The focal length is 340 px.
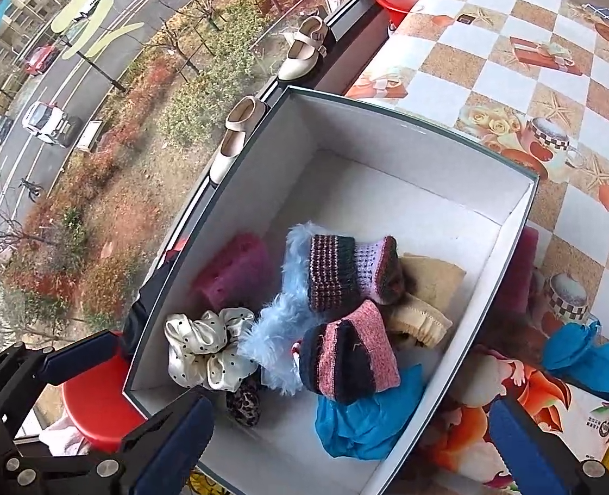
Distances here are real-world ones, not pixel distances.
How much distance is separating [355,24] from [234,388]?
1085 mm

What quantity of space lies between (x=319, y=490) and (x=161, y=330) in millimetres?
183

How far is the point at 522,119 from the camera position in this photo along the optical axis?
288 mm

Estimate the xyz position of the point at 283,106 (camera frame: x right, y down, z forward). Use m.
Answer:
(-0.020, -0.117, 0.262)

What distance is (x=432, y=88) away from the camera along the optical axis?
0.33m

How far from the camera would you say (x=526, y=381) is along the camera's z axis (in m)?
0.17

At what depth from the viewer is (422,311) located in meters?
0.22

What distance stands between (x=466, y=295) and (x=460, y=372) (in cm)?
8.6

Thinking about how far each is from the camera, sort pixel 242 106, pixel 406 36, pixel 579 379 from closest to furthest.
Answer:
pixel 579 379 < pixel 406 36 < pixel 242 106

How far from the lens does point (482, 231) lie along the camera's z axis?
0.27m

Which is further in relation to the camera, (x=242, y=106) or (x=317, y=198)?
(x=242, y=106)

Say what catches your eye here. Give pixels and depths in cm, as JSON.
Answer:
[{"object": "printed orange pack", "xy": [545, 394], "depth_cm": 16.5}]

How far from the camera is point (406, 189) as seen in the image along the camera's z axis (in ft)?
0.99

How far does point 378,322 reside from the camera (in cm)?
21.4

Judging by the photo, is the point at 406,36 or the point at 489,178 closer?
the point at 489,178

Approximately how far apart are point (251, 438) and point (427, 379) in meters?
0.17

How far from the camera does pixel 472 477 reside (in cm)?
16.5

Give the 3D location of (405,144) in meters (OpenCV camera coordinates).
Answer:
(0.077, -0.084, 0.249)
